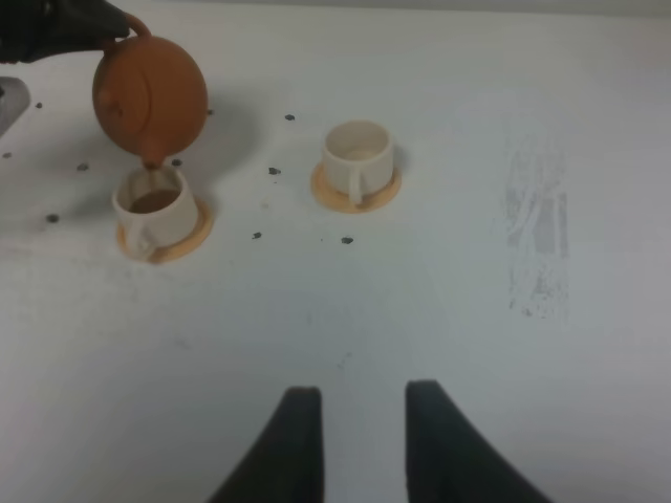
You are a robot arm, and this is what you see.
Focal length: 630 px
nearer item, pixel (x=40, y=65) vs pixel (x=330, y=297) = Pixel (x=330, y=297).
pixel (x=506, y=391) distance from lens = 39.8 centimeters.
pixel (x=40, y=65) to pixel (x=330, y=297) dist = 40.8 centimeters.
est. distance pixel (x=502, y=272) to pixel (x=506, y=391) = 9.5 centimeters.
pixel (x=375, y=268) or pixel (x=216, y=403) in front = Pixel (x=216, y=403).
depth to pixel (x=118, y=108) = 43.2 centimeters.
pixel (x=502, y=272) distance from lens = 45.7 centimeters.
